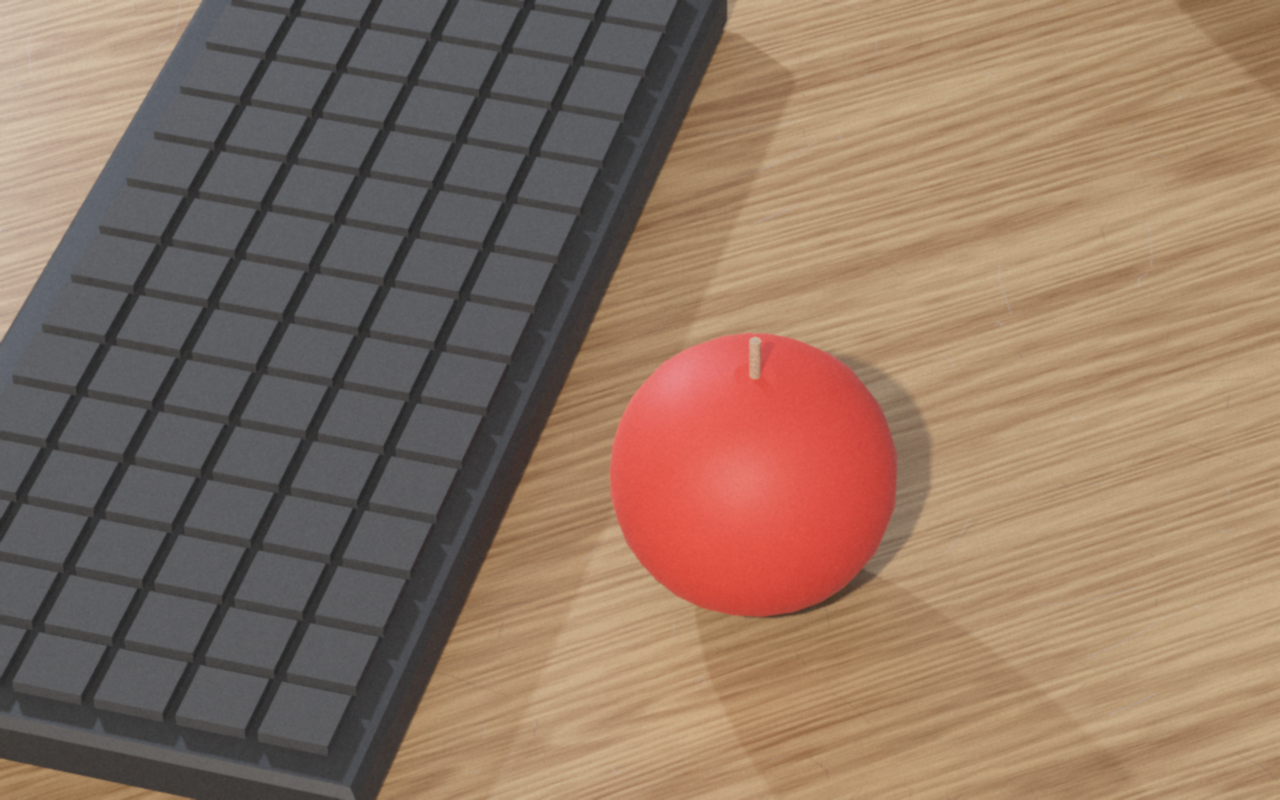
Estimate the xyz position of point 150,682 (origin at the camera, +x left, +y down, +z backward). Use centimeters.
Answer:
(10.7, 6.2, -105.5)

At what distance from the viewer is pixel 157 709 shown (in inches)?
41.28

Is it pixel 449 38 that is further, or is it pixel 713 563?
pixel 449 38

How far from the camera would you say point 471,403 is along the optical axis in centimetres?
112.2

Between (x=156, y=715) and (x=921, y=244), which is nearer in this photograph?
(x=156, y=715)

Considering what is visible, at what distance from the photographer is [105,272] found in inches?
45.61

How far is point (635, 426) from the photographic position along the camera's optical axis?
107.0 centimetres

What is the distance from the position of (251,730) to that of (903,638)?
0.151 m

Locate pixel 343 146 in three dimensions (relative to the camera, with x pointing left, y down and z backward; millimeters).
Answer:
(74, -63, -1194)

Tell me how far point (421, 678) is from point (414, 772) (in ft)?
0.077

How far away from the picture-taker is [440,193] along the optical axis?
3.871 ft

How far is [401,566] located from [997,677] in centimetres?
13.6

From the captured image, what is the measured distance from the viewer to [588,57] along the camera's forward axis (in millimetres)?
1220

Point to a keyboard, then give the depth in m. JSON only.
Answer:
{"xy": [308, 372], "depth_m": 1.131}

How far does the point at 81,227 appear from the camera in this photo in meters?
1.176

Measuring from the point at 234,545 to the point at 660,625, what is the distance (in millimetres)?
98

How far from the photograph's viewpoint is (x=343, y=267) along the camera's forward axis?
115.9 cm

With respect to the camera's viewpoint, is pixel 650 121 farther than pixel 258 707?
Yes
